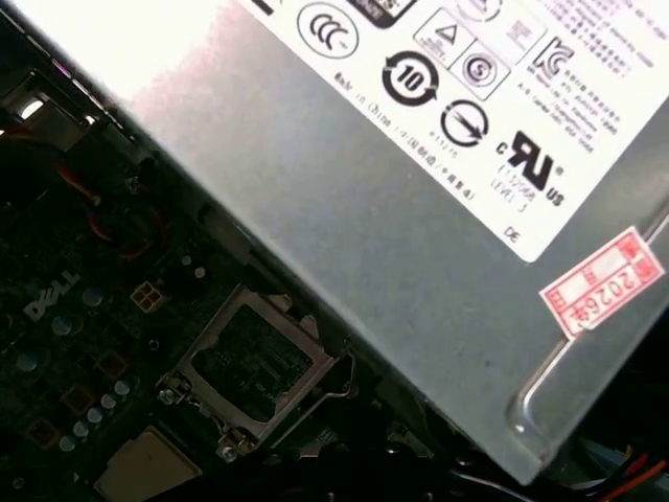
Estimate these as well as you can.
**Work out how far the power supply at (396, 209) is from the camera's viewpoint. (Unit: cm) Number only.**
4.7

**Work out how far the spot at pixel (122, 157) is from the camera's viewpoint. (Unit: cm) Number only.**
18.7

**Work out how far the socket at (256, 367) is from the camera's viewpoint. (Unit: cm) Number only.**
18.3

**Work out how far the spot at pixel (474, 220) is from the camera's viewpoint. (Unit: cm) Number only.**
4.8

